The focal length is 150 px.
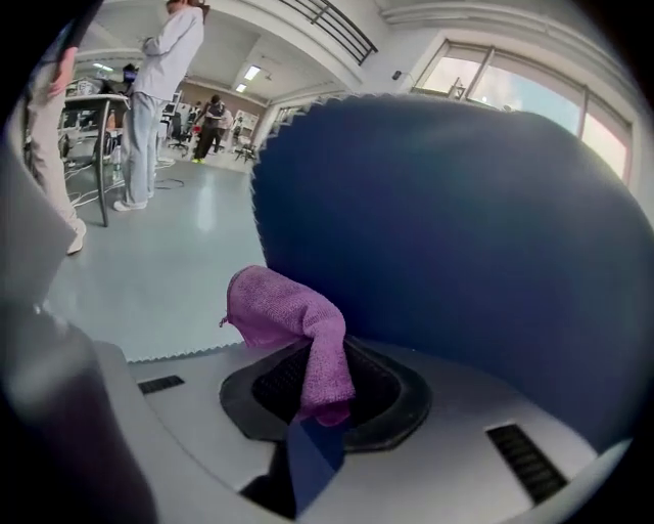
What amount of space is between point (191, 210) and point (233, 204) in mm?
482

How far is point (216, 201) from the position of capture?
1.27 meters

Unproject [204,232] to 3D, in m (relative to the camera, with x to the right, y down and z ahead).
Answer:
(-0.851, -0.183, 0.889)

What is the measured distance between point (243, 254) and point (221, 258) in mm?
157

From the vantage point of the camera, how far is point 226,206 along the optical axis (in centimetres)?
129.9

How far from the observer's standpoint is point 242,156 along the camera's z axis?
15.967 feet

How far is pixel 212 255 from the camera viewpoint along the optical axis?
79.4 centimetres

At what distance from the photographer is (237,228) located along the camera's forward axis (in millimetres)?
1127

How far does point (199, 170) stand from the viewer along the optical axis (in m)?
1.67

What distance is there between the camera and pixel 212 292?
63.7 centimetres

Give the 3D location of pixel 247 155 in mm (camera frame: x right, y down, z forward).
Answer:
(-3148, -4062, 4942)

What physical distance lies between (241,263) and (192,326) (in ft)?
1.59

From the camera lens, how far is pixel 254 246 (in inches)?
42.49
